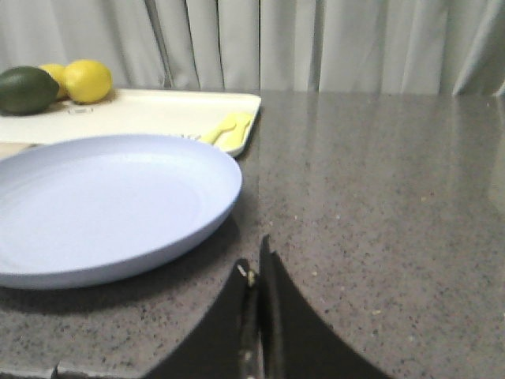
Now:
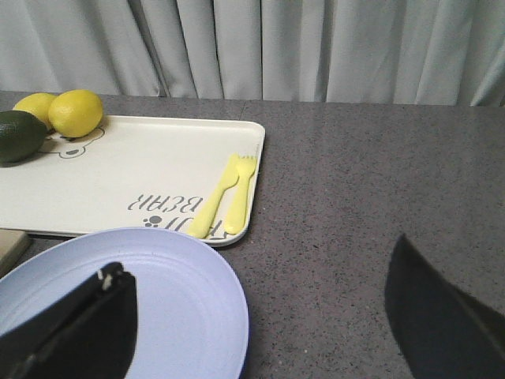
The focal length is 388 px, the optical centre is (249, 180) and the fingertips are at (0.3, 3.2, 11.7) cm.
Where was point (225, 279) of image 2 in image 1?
[221, 162]
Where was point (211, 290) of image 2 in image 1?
[207, 173]
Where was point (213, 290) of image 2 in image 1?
[209, 172]
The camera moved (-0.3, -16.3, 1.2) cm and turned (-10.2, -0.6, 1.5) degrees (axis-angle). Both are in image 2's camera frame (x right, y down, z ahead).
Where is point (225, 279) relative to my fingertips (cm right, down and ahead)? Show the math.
In image 1: (221, 162)
Lens distortion: small
With the camera's turn undone = (221, 162) rotated by (10.2, 0.6, -1.5) degrees = (223, 92)
Parallax in y = 92 − 279 = -187 px
Pixels from centre = 92 − 180 = -88 px
Depth = (focal length × move down − pixels from centre × move ahead) / parallax = (388 × (-16.3) − (-88) × 1.2) / (-187) = (-6324.4 − (-105.6)) / (-187) = -6218.8 / (-187) = 33.3 cm
Right of the camera = (x − centre x) × depth / focal length = (225 − 249) × 33.3 / 388 = -2.1 cm
Down from the camera = (y − centre y) × depth / focal length = (279 − 180) × 33.3 / 388 = 8.5 cm
Offset = (right, down, depth) − fingertips = (-2.1, 8.5, 33.3) − (0.3, 3.2, 11.7) = (-2.4, 5.3, 21.6) cm
Between the fingers? no
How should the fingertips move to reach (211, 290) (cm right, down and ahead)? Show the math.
In image 1: (207, 173)
Lens distortion: small
With the camera's turn undone = (207, 173) rotated by (10.2, 0.6, -1.5) degrees = (209, 104)
Parallax in y = 104 − 290 = -186 px
Pixels from centre = 104 − 180 = -76 px
Depth = (focal length × move down − pixels from centre × move ahead) / parallax = (388 × (-16.3) − (-76) × 1.2) / (-186) = (-6324.4 − (-91.2)) / (-186) = -6233.2 / (-186) = 33.5 cm
Right of the camera = (x − centre x) × depth / focal length = (211 − 249) × 33.5 / 388 = -3.3 cm
Down from the camera = (y − centre y) × depth / focal length = (290 − 180) × 33.5 / 388 = 9.5 cm
Offset = (right, down, depth) − fingertips = (-3.3, 9.5, 33.5) − (0.3, 3.2, 11.7) = (-3.6, 6.3, 21.8) cm
Between the fingers? no
